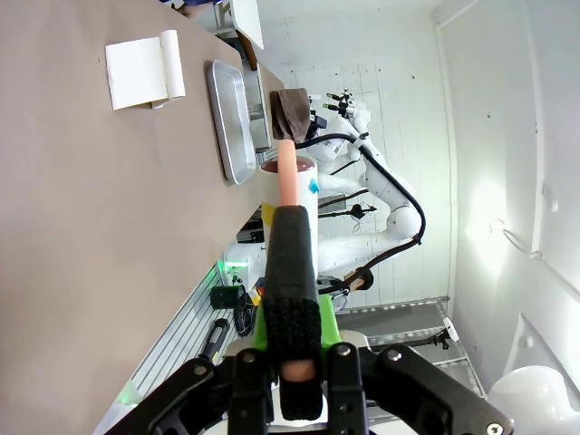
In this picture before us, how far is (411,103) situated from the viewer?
3759mm

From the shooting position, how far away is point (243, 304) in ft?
3.67

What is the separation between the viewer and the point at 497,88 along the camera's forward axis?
2294mm

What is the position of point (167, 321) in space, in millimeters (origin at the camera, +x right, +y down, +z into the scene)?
(-216, 145, 508)

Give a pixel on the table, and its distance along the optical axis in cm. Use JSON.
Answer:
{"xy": [91, 236], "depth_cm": 35.0}

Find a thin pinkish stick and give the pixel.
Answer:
[285, 172]

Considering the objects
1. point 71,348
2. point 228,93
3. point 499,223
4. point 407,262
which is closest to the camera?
point 71,348

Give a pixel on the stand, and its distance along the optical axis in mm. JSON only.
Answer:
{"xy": [141, 72], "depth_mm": 405}

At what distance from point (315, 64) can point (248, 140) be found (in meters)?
3.22

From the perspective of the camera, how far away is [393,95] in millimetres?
3767

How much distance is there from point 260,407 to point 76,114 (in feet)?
1.33

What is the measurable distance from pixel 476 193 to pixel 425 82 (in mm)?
1565

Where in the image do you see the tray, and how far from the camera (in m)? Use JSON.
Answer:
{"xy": [232, 118], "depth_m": 0.985}

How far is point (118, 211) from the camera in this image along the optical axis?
41.1 cm

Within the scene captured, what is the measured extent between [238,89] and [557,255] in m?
2.25

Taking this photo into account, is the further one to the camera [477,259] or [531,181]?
[477,259]

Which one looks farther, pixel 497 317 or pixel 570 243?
pixel 497 317

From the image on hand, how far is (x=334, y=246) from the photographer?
1123mm

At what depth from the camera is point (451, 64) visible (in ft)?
10.53

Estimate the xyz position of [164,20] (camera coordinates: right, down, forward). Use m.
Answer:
(-0.274, -0.446, 0.542)

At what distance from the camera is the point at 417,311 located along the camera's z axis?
4.53 meters
